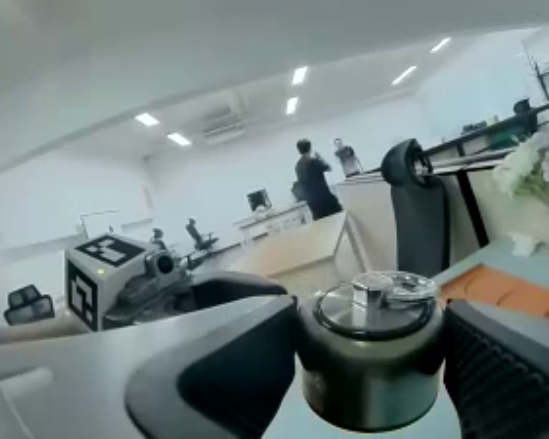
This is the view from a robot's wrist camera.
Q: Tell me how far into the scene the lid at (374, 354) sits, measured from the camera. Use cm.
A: 8.8 cm
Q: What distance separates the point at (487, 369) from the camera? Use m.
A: 0.068 m
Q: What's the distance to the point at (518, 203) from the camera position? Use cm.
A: 60.6 cm
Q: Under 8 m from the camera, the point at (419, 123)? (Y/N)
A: Y
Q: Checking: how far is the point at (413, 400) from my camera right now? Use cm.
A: 9.2 cm
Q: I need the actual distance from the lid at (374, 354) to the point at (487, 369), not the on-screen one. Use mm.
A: 35 mm
